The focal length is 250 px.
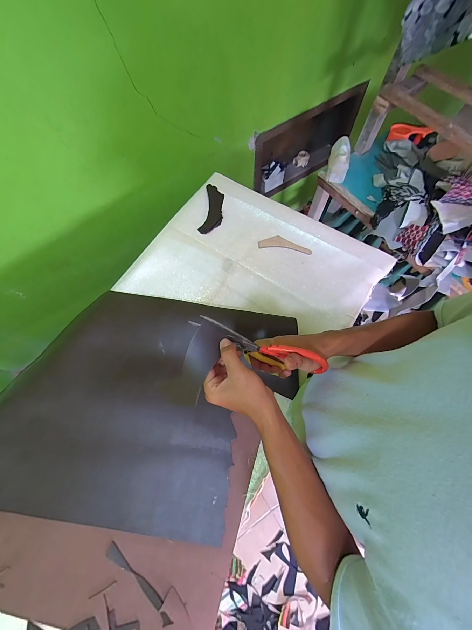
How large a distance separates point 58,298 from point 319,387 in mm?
1218

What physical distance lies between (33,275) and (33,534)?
886 millimetres

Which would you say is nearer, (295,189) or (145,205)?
(145,205)

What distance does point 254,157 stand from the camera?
1.205 metres

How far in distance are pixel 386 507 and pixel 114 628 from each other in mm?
580

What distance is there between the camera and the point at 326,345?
0.378 meters

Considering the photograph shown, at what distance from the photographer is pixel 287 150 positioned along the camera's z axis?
141.4 centimetres

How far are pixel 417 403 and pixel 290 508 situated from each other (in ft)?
0.656

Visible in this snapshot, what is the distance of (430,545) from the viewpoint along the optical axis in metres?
0.172

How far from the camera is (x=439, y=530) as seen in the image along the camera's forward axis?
171 mm

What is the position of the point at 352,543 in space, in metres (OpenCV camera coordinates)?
(0.136, 0.267, 0.295)

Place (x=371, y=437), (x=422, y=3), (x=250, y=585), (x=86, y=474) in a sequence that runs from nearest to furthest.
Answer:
(x=371, y=437), (x=86, y=474), (x=422, y=3), (x=250, y=585)

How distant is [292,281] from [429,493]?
0.559 m

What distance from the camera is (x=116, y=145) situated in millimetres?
835

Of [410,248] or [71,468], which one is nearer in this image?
[71,468]

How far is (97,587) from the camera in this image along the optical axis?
47.0 cm

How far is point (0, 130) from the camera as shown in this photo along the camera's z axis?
26.26 inches

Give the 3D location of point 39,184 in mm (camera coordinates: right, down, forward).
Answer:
(-626, -416, 805)

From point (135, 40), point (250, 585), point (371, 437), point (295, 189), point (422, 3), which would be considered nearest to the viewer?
point (371, 437)

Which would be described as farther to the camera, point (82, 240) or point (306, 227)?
point (82, 240)

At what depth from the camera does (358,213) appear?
0.951 m

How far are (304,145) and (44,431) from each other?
5.606 ft

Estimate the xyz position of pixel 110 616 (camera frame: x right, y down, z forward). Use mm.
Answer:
(-226, 544, 457)
